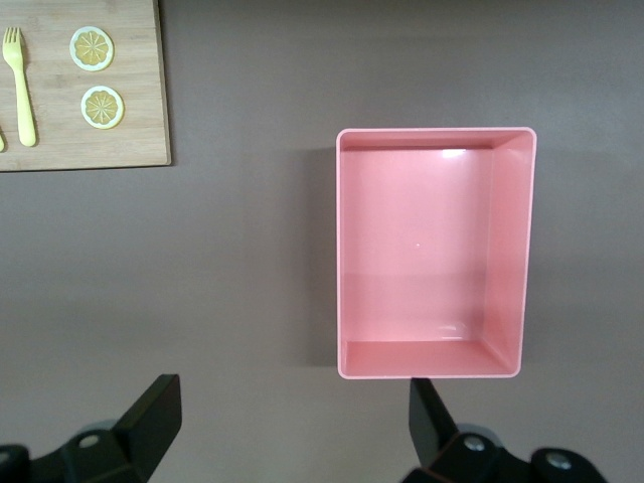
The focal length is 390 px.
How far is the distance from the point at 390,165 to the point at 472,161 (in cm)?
11.9

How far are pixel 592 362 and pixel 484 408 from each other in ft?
0.597

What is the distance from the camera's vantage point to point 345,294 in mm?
599

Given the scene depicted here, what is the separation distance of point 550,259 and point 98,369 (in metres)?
0.729

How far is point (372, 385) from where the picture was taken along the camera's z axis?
2.033 feet

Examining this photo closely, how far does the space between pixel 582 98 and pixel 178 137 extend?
582 mm

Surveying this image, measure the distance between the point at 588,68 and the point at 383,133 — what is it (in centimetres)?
32.4

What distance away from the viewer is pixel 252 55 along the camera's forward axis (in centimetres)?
54.7

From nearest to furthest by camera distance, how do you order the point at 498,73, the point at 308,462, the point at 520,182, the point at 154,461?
the point at 154,461
the point at 520,182
the point at 498,73
the point at 308,462

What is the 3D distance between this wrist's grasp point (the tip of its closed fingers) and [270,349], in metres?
0.467

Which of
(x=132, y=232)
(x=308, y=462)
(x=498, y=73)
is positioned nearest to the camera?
(x=498, y=73)

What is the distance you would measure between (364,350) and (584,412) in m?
0.375

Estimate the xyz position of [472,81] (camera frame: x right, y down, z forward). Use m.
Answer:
(0.210, -0.230, 0.548)

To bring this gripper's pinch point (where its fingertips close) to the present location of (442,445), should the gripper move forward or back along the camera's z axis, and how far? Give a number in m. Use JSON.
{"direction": "back", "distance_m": 0.051}

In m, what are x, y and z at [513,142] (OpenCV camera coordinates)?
(0.252, -0.134, 0.516)

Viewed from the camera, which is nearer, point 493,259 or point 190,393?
point 493,259

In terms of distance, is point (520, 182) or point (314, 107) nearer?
point (520, 182)

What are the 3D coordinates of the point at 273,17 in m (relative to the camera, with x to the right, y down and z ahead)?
(-0.072, -0.315, 0.539)

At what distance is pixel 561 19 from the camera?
534 millimetres

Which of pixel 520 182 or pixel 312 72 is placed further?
pixel 312 72

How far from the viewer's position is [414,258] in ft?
1.936

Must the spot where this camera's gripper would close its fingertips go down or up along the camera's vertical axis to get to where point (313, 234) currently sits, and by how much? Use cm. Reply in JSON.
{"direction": "up", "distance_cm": 7.2}

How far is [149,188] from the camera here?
577 millimetres

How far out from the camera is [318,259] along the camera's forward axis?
1.938 ft

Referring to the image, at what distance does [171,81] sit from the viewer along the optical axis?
554mm

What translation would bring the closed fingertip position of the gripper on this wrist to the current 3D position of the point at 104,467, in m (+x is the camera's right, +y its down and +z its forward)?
(-0.043, -0.005, -0.069)

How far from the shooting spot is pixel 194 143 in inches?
22.31
